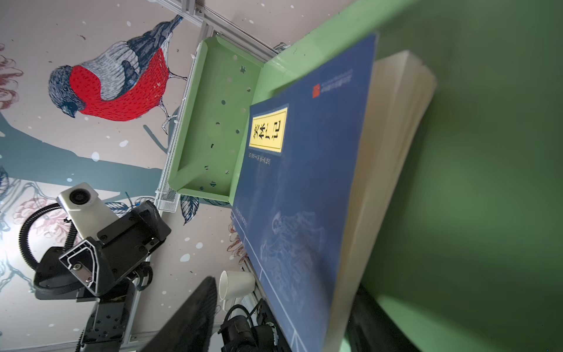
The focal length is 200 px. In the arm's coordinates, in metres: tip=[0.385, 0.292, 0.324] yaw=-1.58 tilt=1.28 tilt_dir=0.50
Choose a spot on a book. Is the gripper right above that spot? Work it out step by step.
Book: pixel (331, 133)
Going straight down, the gripper lands at: (332, 287)
Offset right in the image ≈ 0.048 m
Offset up in the image ≈ 0.052 m
Image right, in the arm's axes = (cos(yaw), sin(yaw)) = (cos(-1.58), sin(-1.58)) = (-0.009, -1.000)
Image up, in the arm's axes = (-sin(yaw), cos(yaw)) = (1.000, -0.009)
Move = offset right · image right + offset up · image up = 0.048 · (-0.009, -1.000) + 0.052 · (1.000, -0.009) = (0.052, -0.048) m
Goal = tip + move = (0.385, 0.292) + (0.052, -0.048) = (0.437, 0.244) m
Distance to move = √(0.052² + (-0.048)²) = 0.071 m
Lined up (within 0.02 m)? 0.071 ≥ 0.02, so no
